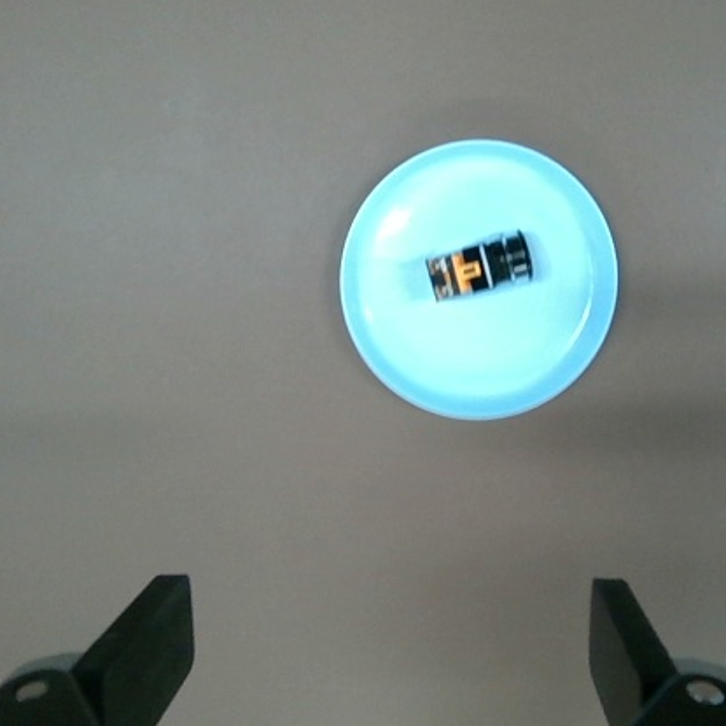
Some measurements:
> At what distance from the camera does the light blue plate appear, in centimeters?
47.6cm
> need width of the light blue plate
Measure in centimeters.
18.5cm
